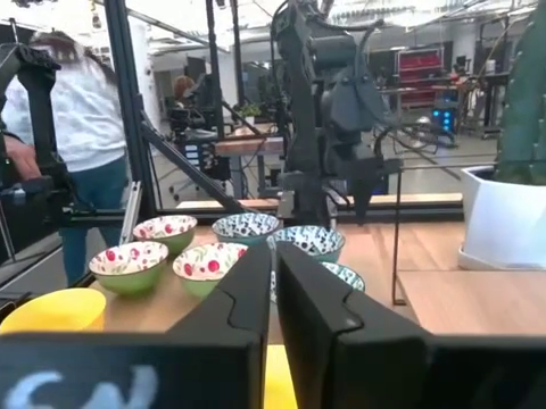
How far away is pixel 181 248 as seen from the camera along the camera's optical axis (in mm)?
664

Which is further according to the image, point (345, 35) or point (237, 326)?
point (345, 35)

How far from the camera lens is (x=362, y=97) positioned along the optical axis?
47.5 cm

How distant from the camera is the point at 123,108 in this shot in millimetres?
778

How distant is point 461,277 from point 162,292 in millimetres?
400

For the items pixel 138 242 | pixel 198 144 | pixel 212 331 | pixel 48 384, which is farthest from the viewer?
pixel 198 144

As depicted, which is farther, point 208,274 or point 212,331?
point 208,274

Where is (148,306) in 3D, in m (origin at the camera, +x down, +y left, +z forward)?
(0.144, 0.177, 0.515)

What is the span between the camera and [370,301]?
7.3 centimetres

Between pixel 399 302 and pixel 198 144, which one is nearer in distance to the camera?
pixel 399 302

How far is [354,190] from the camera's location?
0.552 m

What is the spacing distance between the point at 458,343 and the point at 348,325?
0.027m

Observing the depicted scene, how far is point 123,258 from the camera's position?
59.8 cm

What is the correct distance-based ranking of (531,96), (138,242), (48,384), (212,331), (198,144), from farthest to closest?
(198,144)
(138,242)
(531,96)
(212,331)
(48,384)

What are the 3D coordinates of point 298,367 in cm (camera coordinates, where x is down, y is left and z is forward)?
(3.7, -0.6, 8.5)

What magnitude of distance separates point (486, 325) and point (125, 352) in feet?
1.381

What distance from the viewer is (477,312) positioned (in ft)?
1.308

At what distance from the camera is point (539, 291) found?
0.435 metres

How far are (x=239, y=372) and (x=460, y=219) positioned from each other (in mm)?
822

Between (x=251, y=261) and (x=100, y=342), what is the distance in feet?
0.189

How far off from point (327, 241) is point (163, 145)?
424mm

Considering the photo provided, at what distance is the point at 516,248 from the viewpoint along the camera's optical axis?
52.1 cm

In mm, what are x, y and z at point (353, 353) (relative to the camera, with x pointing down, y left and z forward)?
(23, -12, 58)
